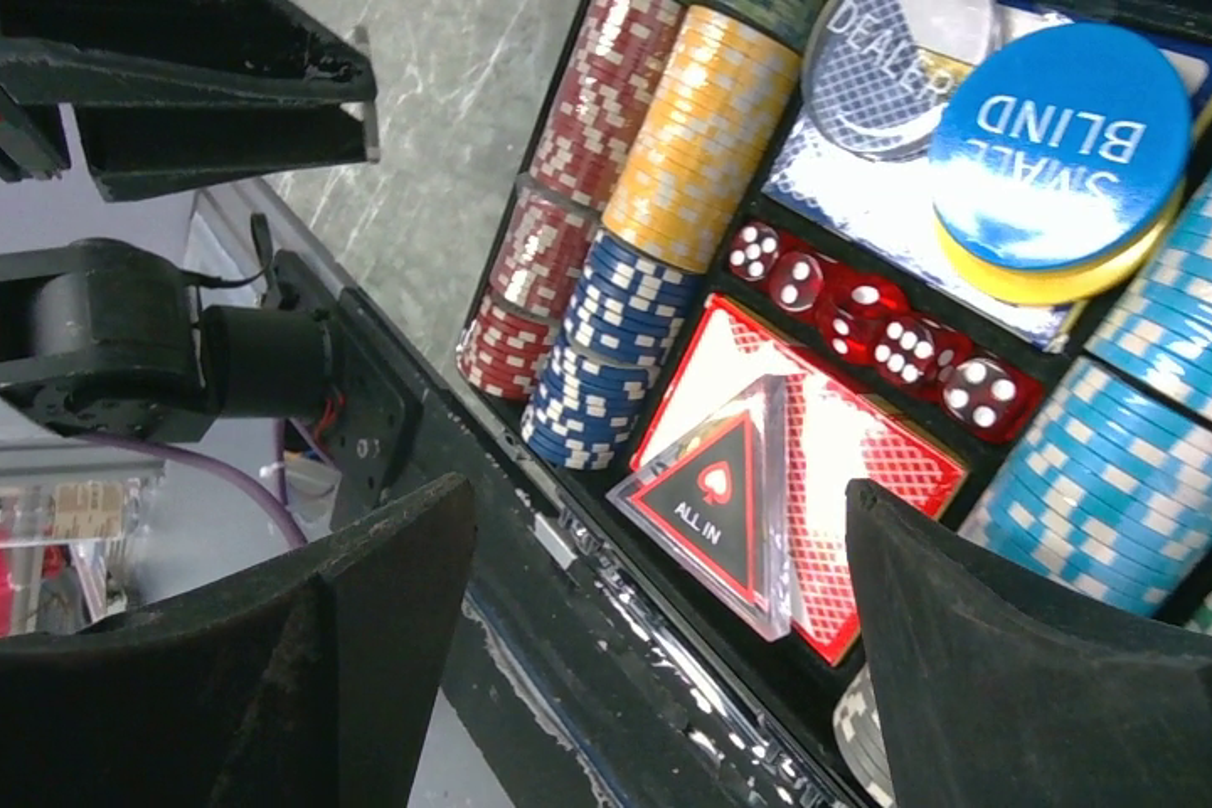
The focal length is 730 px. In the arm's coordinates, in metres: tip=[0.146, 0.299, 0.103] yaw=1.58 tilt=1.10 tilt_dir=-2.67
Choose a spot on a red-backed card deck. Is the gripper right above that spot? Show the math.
Red-backed card deck: at (847, 441)
Where the gripper would land: (821, 479)
Error right in the picture ≈ 0.007 m
Error up in the picture ≈ 0.010 m
Picture right, in the arm's axes = (cos(yaw), sin(yaw)) = (cos(1.58), sin(1.58)) = (-0.009, 1.000)
Picture up, in the arm's axes = (-sin(yaw), cos(yaw)) = (-1.000, -0.009)
Move = error right × picture right + error up × picture up = 0.007 × (-0.009, 1.000) + 0.010 × (-1.000, -0.009) = (-0.010, 0.007) m
Goal = tip + move = (0.146, 0.299) + (-0.010, 0.007) = (0.136, 0.306) m
Distance to move = √((-0.010)² + 0.007²) = 0.012 m
Lined up (within 0.02 m)? 0.012 < 0.02, so yes
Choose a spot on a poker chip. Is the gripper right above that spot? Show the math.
Poker chip: at (728, 79)
Where the gripper would land: (821, 479)
Error right in the picture ≈ -0.018 m
Error up in the picture ≈ 0.109 m
Picture right, in the arm's axes = (cos(yaw), sin(yaw)) = (cos(1.58), sin(1.58)) = (-0.009, 1.000)
Picture up, in the arm's axes = (-sin(yaw), cos(yaw)) = (-1.000, -0.009)
Move = error right × picture right + error up × picture up = -0.018 × (-0.009, 1.000) + 0.109 × (-1.000, -0.009) = (-0.109, -0.019) m
Goal = tip + move = (0.146, 0.299) + (-0.109, -0.019) = (0.037, 0.280) m
Distance to move = √((-0.109)² + (-0.019)²) = 0.111 m
Lined up (within 0.02 m)? 0.111 ≥ 0.02, so no
